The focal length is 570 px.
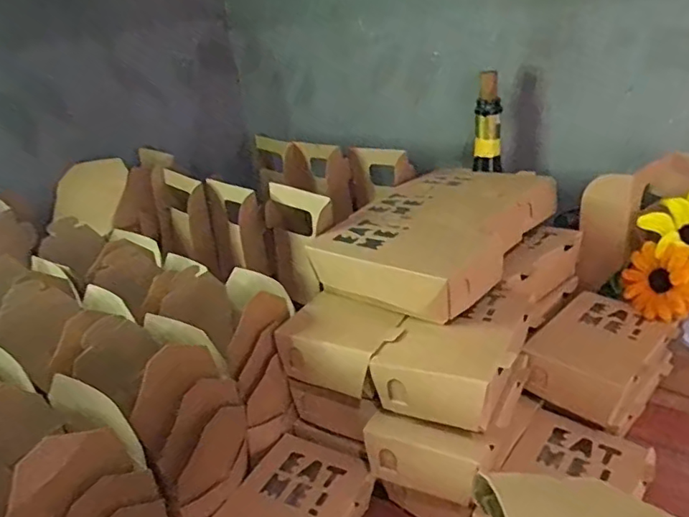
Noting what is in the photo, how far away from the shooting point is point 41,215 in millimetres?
647

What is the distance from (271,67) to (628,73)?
60.7 cm

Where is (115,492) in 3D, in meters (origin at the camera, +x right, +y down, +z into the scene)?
(-0.135, 0.137, 0.332)

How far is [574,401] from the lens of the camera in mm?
476

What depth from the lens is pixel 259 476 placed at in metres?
0.468

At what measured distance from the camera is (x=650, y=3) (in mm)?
587

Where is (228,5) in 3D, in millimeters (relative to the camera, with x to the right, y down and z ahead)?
(-184, -403, 899)

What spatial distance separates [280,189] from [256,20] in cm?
48.2

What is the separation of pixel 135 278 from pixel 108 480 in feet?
1.023

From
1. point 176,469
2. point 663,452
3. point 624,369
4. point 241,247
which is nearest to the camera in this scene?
point 176,469

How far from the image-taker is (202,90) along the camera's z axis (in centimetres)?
99.0

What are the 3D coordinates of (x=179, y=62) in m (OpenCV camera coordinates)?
(-0.260, -0.309, 0.892)

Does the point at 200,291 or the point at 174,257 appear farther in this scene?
the point at 174,257

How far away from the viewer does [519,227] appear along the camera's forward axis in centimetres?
55.4

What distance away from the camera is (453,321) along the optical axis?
451mm

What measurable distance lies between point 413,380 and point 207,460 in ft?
0.532

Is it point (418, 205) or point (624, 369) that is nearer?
point (624, 369)

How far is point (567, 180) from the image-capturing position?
2.228 ft

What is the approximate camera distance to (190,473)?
40.1 cm

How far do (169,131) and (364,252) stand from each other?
58.2 centimetres

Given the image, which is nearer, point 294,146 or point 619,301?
point 619,301

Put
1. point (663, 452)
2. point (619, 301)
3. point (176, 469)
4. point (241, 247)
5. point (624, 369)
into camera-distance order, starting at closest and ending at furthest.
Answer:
point (176, 469)
point (624, 369)
point (663, 452)
point (619, 301)
point (241, 247)

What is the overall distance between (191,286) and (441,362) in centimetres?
22.9
